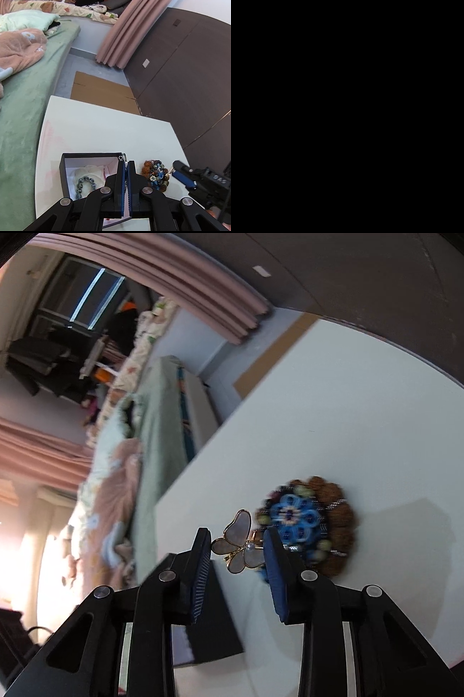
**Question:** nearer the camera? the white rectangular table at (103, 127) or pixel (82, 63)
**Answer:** The white rectangular table at (103, 127) is nearer.

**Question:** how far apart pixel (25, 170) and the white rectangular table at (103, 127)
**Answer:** Somewhere around 20.8 cm.

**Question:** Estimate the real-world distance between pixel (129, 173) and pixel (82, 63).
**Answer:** roughly 160.3 cm

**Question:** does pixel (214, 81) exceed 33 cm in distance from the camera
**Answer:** Yes

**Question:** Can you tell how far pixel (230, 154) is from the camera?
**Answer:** Its depth is about 45.3 cm.

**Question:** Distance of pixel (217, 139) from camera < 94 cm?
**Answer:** Yes

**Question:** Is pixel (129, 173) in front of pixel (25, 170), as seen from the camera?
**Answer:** Yes

